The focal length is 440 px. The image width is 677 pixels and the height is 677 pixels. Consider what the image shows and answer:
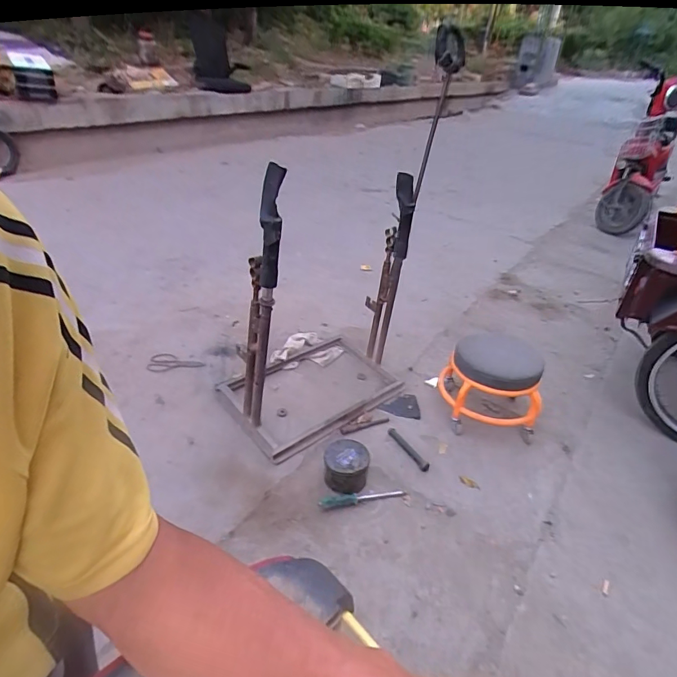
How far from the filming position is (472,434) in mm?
1357

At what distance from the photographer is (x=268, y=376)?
148.4 cm

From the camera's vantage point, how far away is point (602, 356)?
1736 mm

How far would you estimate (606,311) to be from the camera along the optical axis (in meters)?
2.00

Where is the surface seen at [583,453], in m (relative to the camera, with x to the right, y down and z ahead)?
(0.746, 0.348, 1.324)

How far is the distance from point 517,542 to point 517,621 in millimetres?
189

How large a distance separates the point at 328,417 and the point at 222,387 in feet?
1.14

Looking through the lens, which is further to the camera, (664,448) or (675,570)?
(664,448)

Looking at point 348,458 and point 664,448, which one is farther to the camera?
point 664,448

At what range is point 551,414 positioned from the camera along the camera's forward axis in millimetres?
1436

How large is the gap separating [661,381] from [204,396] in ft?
4.60

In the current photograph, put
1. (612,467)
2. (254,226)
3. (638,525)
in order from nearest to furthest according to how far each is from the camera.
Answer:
(638,525), (612,467), (254,226)

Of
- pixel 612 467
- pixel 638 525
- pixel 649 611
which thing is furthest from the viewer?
pixel 612 467

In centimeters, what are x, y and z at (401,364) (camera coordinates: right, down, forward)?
(23.7, 9.7, 164.2)

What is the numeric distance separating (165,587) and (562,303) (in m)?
2.17

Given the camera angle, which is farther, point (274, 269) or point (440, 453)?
point (440, 453)

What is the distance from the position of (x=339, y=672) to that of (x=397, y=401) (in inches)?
46.53

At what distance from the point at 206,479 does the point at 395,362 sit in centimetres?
79.8

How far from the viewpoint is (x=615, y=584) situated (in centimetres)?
100.1

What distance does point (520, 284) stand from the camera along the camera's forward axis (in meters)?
2.18

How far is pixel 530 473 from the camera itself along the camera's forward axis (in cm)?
125.3

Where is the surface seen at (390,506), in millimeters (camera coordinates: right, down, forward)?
(137, 442, 1145)

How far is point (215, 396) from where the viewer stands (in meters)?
1.37
